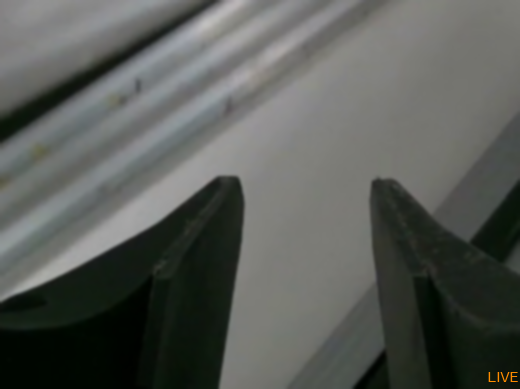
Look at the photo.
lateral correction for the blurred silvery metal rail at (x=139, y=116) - Left.
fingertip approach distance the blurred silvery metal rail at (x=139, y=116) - 4.4 inches.
